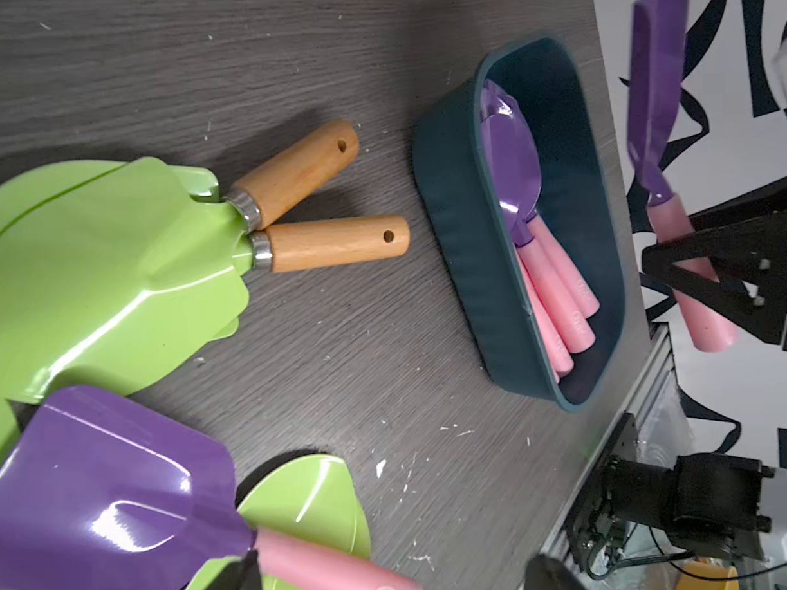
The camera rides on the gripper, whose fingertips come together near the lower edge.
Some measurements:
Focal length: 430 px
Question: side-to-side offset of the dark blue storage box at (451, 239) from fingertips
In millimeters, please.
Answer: 45mm to the right.

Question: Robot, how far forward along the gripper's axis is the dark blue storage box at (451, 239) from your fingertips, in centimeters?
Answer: Roughly 22.3cm.

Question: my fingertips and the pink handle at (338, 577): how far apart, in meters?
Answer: Roughly 0.133m.

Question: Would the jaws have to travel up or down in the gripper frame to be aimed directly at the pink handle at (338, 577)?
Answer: Down.

